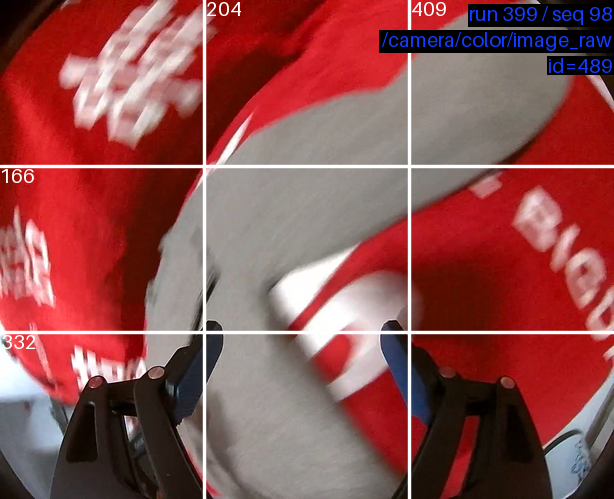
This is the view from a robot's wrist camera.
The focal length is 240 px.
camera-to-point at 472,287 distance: 109 millimeters.
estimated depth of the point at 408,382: 74 millimeters.
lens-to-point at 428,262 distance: 126 millimeters.
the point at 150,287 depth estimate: 380 millimeters.
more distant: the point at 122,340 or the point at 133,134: The point at 122,340.
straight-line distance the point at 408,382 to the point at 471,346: 65 millimeters.
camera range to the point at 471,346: 104 millimeters.
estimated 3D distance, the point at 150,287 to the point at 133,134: 287 millimeters.
